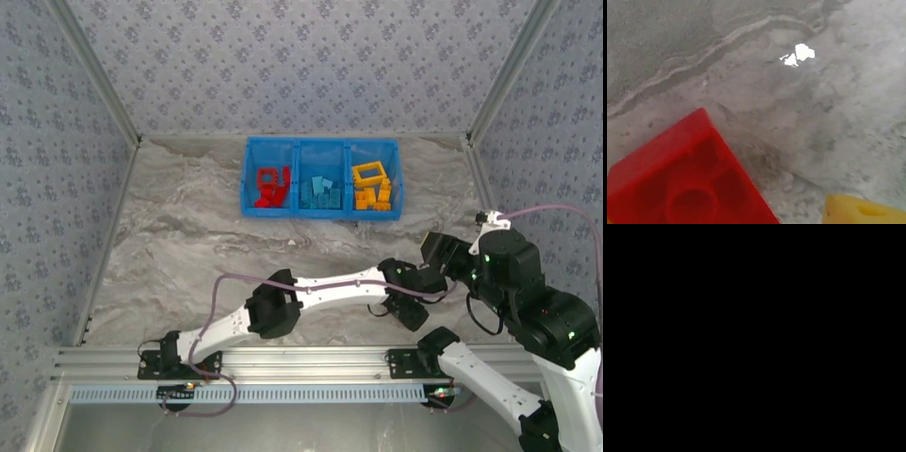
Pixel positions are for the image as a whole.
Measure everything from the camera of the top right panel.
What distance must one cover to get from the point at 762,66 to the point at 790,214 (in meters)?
0.052

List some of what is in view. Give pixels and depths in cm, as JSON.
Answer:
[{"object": "loose red brick", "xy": [699, 218], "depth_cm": 8.0}]

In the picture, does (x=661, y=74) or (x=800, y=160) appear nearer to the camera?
(x=661, y=74)

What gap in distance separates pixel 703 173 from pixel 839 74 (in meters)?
0.055

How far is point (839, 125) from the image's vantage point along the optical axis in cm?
11.1

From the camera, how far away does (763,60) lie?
9.8 centimetres

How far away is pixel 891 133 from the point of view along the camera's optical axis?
11.7 cm

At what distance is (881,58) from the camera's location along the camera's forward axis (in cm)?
10.9

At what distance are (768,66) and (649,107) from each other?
3.7 centimetres

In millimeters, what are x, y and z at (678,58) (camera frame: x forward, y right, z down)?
(90, -22, -15)

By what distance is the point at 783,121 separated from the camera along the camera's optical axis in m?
0.105

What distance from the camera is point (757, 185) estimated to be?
0.108 m

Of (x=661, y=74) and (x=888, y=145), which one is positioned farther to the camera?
(x=888, y=145)

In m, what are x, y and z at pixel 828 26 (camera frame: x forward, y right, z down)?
(0.101, 0.021, -0.026)

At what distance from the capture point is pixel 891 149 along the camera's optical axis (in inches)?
4.69

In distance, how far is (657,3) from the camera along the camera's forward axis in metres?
0.085

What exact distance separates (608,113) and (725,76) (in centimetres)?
3.5
